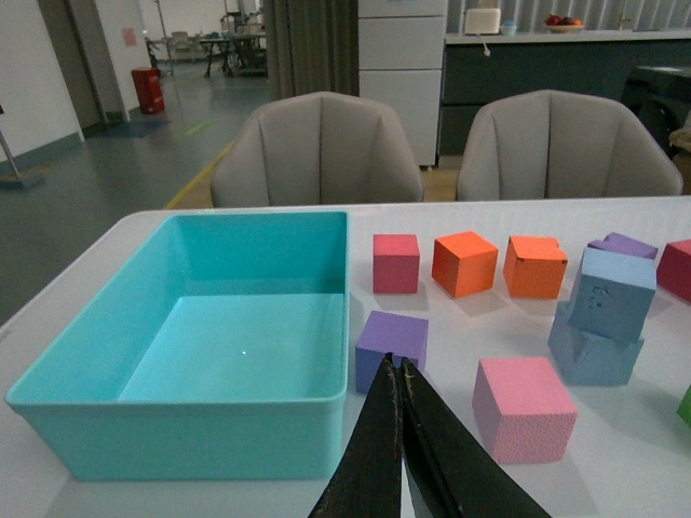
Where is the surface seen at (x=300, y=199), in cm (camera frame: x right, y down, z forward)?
(-10.9, -16.3, 106.4)

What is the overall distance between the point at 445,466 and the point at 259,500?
32.1cm

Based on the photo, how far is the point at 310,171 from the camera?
3.450ft

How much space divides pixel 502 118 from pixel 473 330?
69.4 cm

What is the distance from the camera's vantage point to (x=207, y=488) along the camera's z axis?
34.5 centimetres

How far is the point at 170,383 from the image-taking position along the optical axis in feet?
1.461

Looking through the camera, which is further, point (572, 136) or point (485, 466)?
point (572, 136)

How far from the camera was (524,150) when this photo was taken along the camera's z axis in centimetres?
102.1

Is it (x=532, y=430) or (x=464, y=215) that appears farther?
(x=464, y=215)

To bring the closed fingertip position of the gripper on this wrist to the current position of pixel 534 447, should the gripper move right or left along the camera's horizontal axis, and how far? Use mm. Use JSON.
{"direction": "right", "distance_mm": 144}

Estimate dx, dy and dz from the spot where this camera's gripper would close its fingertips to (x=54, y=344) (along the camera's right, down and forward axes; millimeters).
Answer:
(-243, 43, 243)

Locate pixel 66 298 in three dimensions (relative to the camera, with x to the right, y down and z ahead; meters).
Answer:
(-0.390, 0.046, 0.597)

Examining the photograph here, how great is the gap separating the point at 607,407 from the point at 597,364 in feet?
0.133

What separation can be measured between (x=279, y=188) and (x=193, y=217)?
50.5 centimetres

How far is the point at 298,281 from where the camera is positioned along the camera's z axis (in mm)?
601

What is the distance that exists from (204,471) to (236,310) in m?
0.242

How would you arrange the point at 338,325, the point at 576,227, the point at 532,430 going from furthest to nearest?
the point at 576,227 > the point at 338,325 > the point at 532,430

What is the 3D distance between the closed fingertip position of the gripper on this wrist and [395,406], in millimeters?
22

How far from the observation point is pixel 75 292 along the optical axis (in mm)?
608

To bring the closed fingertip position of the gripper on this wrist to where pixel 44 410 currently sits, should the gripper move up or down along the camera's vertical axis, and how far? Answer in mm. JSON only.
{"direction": "down", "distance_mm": 79}

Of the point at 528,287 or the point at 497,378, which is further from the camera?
the point at 528,287

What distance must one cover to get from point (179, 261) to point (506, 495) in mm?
576

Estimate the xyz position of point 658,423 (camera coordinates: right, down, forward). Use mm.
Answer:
(284, 144, 388)

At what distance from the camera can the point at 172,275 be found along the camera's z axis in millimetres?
556

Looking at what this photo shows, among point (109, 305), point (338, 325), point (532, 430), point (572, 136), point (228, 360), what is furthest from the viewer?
point (572, 136)

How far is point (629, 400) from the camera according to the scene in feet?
1.351

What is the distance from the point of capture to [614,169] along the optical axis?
98.8cm
